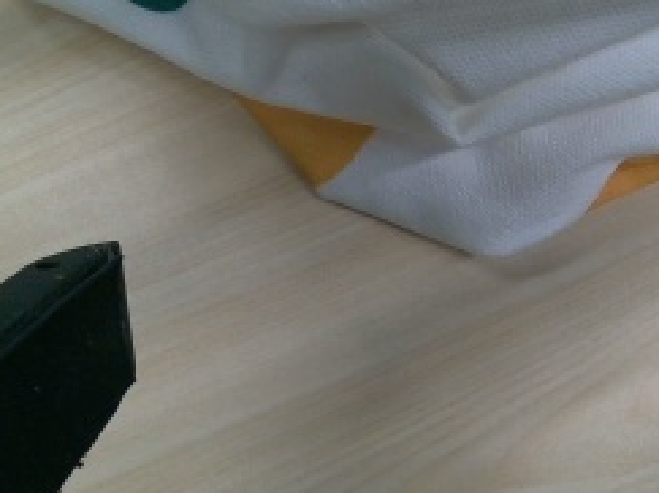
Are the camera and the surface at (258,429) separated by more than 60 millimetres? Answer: Yes.
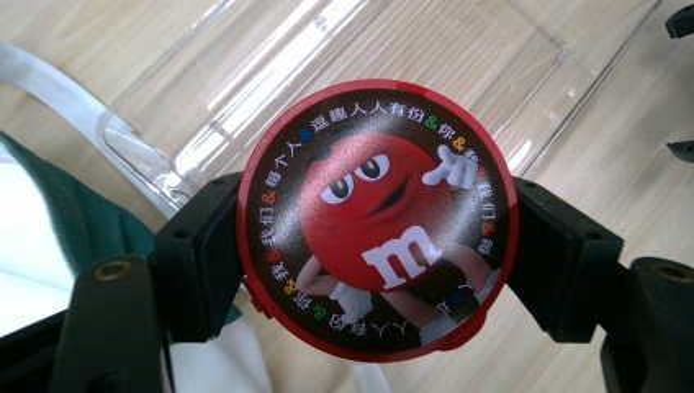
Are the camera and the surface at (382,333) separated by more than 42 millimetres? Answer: Yes.
